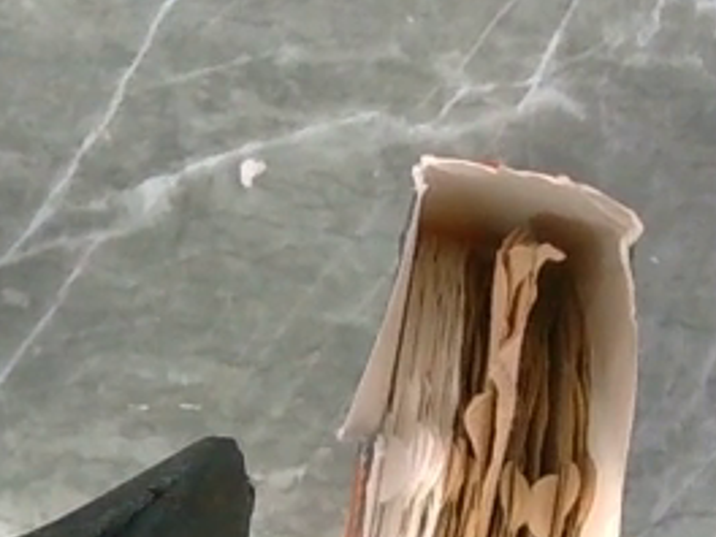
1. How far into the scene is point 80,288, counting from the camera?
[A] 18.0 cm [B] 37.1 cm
[B]
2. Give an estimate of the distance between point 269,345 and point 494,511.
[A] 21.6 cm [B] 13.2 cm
[B]
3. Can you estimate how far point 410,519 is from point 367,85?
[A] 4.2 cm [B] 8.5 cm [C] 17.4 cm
[C]
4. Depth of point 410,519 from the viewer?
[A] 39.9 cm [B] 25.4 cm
[B]
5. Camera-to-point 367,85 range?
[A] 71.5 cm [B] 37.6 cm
[B]
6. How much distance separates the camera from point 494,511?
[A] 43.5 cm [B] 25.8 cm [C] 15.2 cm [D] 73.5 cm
[B]
